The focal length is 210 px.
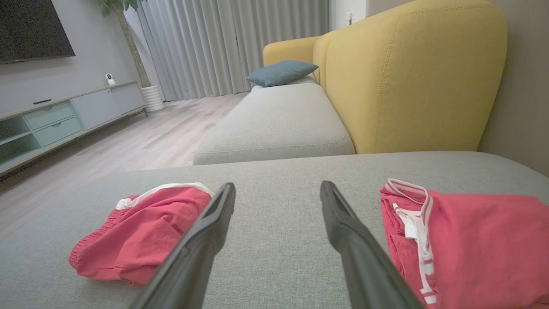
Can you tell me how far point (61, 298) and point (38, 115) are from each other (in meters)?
2.283

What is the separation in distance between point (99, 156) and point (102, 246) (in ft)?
6.715

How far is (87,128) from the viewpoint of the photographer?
209.0 cm

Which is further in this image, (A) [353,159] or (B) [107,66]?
(B) [107,66]

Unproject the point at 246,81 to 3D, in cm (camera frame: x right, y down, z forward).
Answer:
(-48.9, -154.6, 363.1)

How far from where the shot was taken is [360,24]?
2.452ft

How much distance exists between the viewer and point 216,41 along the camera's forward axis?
337.4 cm

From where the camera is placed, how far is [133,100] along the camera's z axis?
8.903 feet

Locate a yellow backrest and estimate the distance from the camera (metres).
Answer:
[411,82], 0.489 metres

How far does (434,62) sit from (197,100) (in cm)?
375.0

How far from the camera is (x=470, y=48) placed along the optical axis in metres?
0.440

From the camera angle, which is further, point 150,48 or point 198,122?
point 150,48

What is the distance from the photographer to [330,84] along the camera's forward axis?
125.8cm

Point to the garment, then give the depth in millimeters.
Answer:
[141, 228], 277 millimeters

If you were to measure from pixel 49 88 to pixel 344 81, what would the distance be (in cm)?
284.2

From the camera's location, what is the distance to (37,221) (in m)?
0.431

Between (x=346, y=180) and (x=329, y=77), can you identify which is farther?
(x=329, y=77)

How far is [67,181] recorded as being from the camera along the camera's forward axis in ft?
4.836

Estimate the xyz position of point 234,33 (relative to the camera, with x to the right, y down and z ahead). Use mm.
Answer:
(-630, -2179, 3294)
